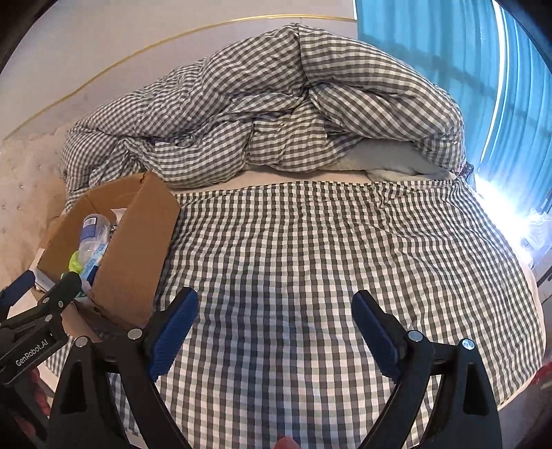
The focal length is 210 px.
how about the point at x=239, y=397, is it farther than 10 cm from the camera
yes

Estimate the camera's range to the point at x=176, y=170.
The camera's distance to the point at x=176, y=170 comes out to 50.3 cm.

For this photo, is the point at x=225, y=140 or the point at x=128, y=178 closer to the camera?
For the point at x=225, y=140 versus the point at x=128, y=178, closer to the camera is the point at x=128, y=178.

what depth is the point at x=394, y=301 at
Seen from the camera, the point at x=394, y=301 lies at a depth of 27.9 cm.

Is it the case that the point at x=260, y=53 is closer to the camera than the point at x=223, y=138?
yes

